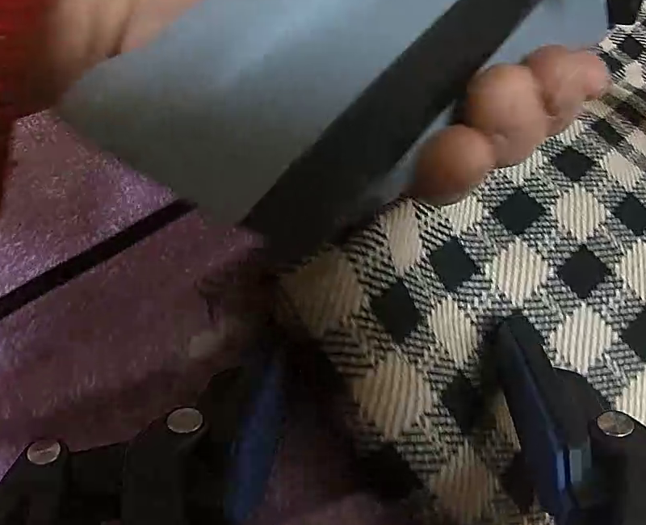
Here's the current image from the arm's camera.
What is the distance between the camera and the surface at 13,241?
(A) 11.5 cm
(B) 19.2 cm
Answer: A
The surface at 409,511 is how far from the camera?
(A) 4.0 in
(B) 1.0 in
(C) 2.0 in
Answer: A
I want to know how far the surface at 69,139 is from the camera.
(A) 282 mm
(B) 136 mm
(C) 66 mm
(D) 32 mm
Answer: B
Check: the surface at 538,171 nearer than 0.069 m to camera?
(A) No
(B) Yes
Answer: A
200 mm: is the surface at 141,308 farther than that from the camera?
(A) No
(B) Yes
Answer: A
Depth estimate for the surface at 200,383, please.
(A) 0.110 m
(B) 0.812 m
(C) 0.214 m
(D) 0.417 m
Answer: A
